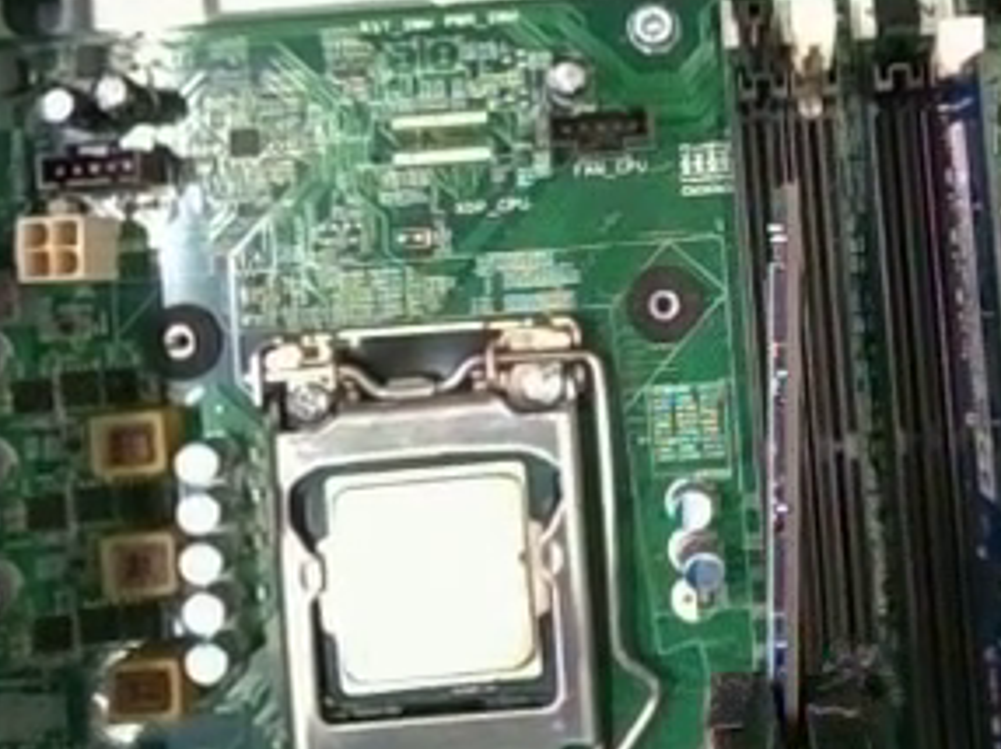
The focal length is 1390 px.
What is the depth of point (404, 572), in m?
0.208
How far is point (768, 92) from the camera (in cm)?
20.9
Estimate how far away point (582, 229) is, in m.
0.218
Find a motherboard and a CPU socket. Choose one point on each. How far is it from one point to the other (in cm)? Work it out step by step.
Motherboard: pixel (194, 467), depth ≈ 20.7 cm
CPU socket: pixel (435, 491), depth ≈ 20.9 cm
Offset in the image plane ≈ 3.6 cm
Depth offset = 20.9 − 20.7 = 0.2 cm
Straight-line distance = √(offset in the image plane² + depth offset²) = √(3.6² + 0.2²) = 3.6 cm
